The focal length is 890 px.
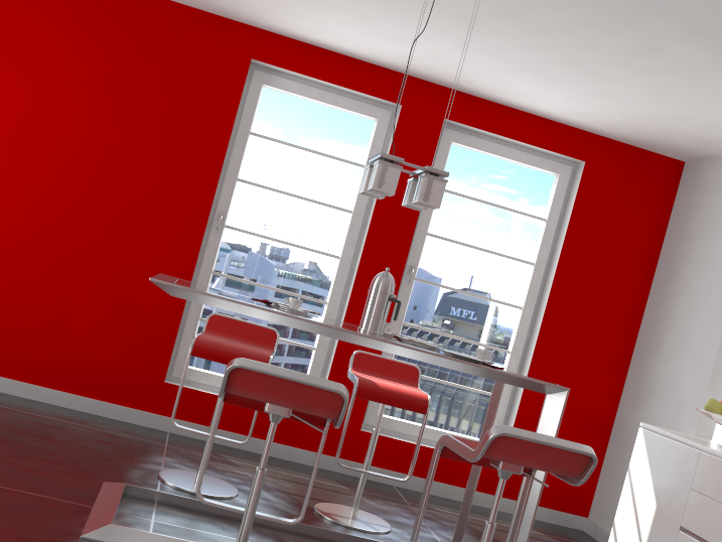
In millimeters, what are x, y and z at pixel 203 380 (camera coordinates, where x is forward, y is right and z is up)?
(5716, -1013, -705)

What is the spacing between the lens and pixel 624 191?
609cm

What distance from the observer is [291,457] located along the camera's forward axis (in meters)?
5.70

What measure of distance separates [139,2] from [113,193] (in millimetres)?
1185

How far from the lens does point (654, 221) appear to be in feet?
20.1

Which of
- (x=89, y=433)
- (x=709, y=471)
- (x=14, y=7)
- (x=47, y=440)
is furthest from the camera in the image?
(x=14, y=7)

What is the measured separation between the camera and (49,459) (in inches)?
165

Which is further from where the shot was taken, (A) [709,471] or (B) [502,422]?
(B) [502,422]

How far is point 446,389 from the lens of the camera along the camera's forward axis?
19.8ft

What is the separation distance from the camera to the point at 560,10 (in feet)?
13.3

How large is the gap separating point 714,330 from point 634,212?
1.13 meters

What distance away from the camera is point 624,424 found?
19.6 feet

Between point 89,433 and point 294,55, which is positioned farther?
point 294,55

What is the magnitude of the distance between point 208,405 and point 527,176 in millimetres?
2606

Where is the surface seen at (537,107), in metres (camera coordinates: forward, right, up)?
(5.77, 1.12, 1.04)

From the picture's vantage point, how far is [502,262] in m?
6.07

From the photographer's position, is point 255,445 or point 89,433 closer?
point 89,433

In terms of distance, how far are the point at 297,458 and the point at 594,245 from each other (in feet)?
7.99

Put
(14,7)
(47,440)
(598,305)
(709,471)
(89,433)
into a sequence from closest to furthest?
(709,471)
(47,440)
(89,433)
(14,7)
(598,305)

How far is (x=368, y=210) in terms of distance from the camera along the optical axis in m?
5.91

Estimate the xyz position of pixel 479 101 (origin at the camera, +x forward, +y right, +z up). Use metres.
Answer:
(5.90, 0.78, 1.11)

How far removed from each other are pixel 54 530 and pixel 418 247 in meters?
3.29

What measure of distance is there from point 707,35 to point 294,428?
3.32 meters
